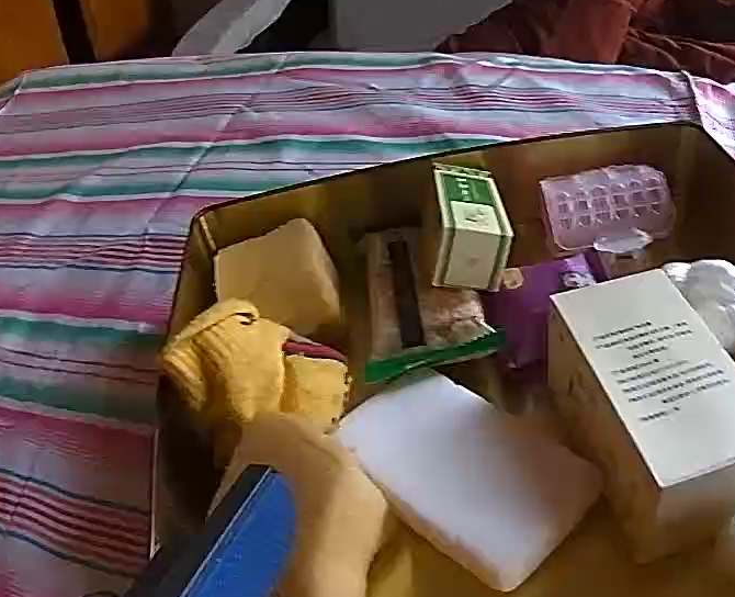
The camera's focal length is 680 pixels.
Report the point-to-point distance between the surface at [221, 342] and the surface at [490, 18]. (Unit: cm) 51.2 cm
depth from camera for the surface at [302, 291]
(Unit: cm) 30.9 cm
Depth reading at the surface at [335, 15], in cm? 104.5 cm
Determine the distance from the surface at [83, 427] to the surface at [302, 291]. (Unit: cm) 13.5 cm
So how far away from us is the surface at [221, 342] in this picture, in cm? 24.8 cm
